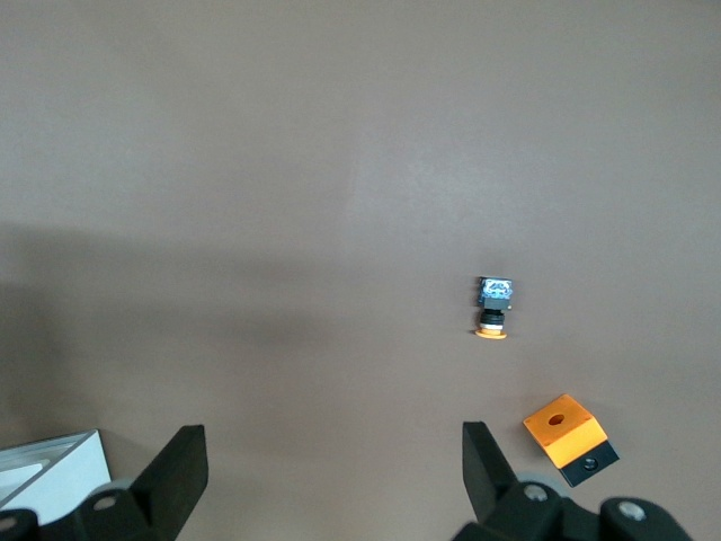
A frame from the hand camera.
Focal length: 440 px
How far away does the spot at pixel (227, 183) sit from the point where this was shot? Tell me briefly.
Roughly 55.9 centimeters from the viewpoint.
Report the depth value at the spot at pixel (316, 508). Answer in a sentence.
It's about 61.4 centimeters away.
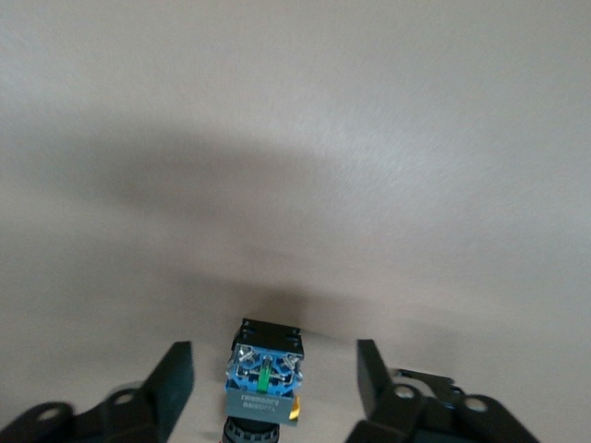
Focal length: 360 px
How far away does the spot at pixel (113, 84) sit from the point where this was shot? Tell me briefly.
Roughly 16.7 centimeters from the viewpoint.
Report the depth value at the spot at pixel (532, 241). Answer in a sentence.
It's about 18.8 centimeters away.
